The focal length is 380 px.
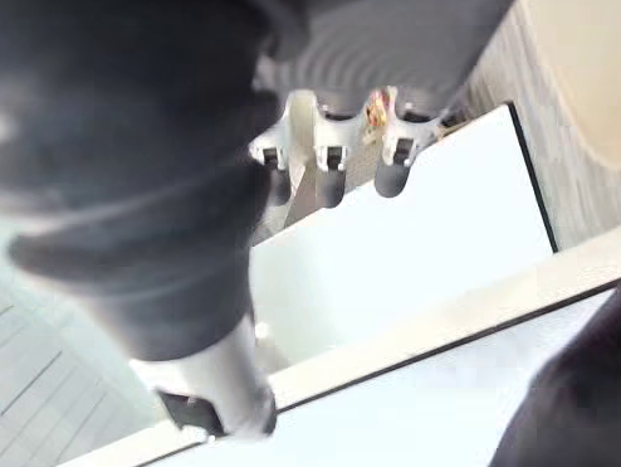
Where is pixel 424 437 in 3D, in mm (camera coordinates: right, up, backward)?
(167, -299, -533)

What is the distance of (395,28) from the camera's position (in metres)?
0.083

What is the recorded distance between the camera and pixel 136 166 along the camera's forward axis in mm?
49

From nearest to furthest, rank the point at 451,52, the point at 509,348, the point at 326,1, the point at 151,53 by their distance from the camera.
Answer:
1. the point at 151,53
2. the point at 326,1
3. the point at 451,52
4. the point at 509,348

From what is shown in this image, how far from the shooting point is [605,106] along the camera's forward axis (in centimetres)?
35.6

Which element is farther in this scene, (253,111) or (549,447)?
(549,447)

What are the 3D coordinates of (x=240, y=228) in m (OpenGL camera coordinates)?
(-0.012, 0.001, -0.065)

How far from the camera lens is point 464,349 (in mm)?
496

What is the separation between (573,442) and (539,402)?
12 mm

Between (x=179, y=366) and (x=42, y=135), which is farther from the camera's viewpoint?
(x=179, y=366)

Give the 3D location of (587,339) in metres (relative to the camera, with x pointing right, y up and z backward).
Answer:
(0.078, -0.030, -0.102)

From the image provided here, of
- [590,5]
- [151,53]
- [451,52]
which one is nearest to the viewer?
[151,53]

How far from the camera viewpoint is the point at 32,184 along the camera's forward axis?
0.050 meters

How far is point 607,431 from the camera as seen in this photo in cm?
8.3

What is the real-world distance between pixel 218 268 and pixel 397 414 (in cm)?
54.2

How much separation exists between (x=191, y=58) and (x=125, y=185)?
0.058 feet

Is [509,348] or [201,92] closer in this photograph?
[201,92]

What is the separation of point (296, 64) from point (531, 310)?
509 mm

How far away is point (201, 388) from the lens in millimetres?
75

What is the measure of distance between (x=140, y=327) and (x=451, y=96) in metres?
0.099

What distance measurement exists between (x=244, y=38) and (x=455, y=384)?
53.0 centimetres

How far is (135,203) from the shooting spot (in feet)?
0.169

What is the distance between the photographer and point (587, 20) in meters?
0.335
